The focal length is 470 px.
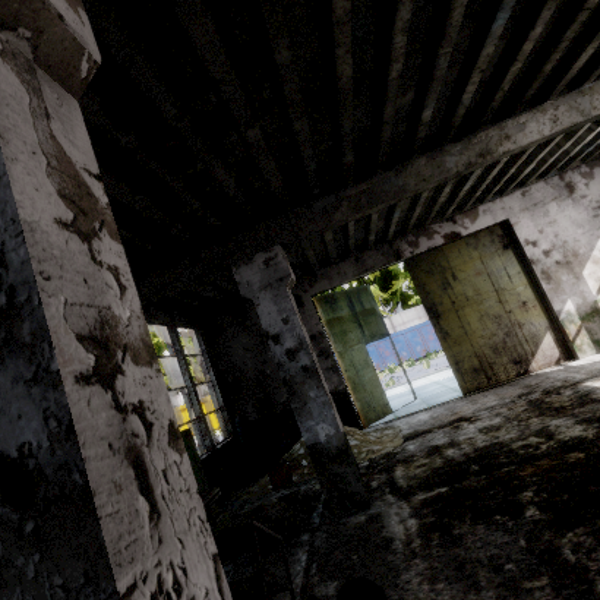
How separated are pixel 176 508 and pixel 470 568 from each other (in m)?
3.92

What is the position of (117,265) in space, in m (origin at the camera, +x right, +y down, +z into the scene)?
(-0.61, -0.12, 1.49)

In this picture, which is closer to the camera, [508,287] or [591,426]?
[591,426]

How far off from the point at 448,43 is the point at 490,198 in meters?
9.03

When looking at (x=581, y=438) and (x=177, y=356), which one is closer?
(x=581, y=438)

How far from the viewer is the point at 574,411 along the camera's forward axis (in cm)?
806

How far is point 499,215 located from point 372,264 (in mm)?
3481

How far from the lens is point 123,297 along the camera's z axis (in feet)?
4.75

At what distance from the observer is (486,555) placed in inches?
176

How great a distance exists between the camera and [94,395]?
1.09 meters

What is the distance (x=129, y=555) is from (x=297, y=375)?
593 centimetres

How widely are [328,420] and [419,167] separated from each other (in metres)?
3.90

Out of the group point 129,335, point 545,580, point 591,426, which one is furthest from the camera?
point 591,426

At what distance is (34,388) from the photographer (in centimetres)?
100

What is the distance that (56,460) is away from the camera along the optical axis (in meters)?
0.97

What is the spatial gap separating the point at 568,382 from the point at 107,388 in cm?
1096

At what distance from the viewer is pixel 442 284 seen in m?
13.2

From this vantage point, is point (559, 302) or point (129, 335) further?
point (559, 302)

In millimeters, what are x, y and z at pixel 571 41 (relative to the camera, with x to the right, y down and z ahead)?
(3302, -3200, 6108)

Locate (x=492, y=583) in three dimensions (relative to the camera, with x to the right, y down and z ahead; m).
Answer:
(1.49, 2.24, 4.01)

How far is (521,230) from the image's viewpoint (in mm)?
12878

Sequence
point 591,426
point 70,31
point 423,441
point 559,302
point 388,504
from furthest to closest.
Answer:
point 559,302
point 423,441
point 591,426
point 388,504
point 70,31

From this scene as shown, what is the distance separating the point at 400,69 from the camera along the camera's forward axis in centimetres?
478
